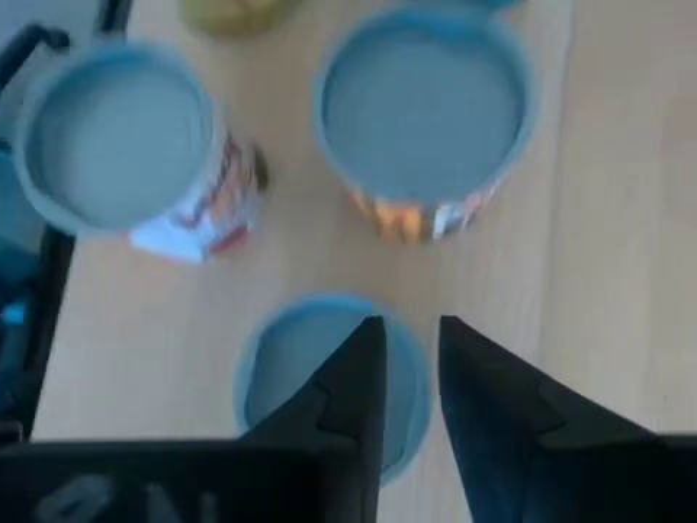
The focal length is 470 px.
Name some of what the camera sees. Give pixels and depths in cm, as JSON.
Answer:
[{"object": "orange label can", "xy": [426, 124], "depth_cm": 14.0}, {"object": "red-and-white label can", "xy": [125, 146], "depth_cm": 15.5}]

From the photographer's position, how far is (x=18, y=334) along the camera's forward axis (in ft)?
0.800

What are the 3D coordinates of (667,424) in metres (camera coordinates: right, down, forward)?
(0.142, 0.073, 0.202)

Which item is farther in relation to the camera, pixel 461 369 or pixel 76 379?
pixel 76 379

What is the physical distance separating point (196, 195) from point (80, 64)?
0.195 feet

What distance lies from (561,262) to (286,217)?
0.130m

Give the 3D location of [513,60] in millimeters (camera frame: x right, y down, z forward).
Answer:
(48, -58, 133)

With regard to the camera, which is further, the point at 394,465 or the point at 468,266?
the point at 468,266

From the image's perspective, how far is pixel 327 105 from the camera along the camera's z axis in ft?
0.484

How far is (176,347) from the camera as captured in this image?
20.0 centimetres

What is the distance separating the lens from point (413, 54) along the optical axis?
0.145 m

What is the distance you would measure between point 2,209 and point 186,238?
1227mm

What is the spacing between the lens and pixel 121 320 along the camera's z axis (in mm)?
207

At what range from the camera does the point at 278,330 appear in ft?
0.523

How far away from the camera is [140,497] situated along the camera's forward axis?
0.035 meters

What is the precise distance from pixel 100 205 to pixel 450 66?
118mm

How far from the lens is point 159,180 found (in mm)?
151

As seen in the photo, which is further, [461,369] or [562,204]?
[562,204]
